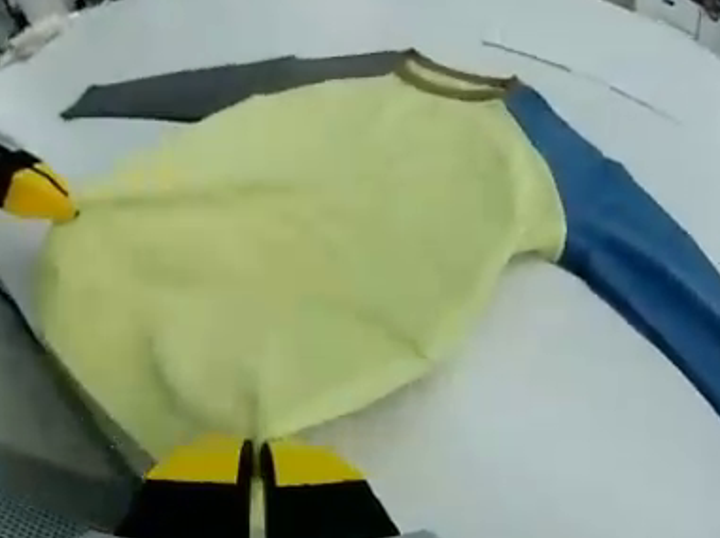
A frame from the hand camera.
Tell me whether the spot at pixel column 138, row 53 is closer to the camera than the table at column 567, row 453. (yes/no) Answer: no
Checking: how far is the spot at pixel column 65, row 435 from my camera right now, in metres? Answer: 0.178 metres
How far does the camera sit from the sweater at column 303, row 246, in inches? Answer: 9.4 inches
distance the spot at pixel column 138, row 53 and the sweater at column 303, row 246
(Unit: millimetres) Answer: 573 millimetres
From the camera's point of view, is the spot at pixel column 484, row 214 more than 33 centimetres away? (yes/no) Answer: no
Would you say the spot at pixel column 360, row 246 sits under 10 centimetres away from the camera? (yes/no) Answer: no
